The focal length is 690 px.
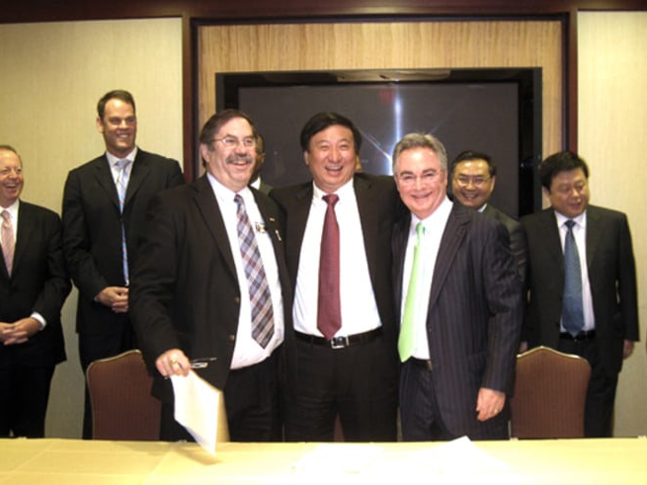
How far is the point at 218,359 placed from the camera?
2373 millimetres

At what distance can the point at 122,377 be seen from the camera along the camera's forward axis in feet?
8.30

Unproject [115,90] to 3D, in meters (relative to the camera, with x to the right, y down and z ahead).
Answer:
(-1.16, -0.84, 3.86)

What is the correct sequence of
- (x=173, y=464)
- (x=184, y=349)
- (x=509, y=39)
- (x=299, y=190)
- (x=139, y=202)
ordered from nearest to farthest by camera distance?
(x=173, y=464) → (x=184, y=349) → (x=299, y=190) → (x=139, y=202) → (x=509, y=39)

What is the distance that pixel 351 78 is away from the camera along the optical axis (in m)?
4.04

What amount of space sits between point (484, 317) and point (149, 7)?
285 centimetres

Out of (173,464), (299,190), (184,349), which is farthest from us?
(299,190)

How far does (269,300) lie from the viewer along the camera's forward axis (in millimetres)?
2500

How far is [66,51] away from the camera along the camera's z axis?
165 inches

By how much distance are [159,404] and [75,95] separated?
7.82 ft

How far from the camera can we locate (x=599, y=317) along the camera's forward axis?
3.22 metres

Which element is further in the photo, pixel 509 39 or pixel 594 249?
pixel 509 39

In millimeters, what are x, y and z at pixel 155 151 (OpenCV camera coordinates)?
(-1008, -546, 4175)

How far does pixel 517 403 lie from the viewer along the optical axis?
8.57 feet

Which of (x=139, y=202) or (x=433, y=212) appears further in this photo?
(x=139, y=202)

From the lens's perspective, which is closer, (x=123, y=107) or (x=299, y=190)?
(x=299, y=190)

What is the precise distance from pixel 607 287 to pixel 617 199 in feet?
3.36

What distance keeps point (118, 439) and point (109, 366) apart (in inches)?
10.3

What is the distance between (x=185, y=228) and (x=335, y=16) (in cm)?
209

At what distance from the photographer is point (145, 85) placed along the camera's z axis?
13.6 feet

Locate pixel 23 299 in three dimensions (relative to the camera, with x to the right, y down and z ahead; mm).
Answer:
(-1475, 282, 3433)

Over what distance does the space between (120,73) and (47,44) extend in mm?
479

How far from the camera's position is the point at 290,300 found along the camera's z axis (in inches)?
101
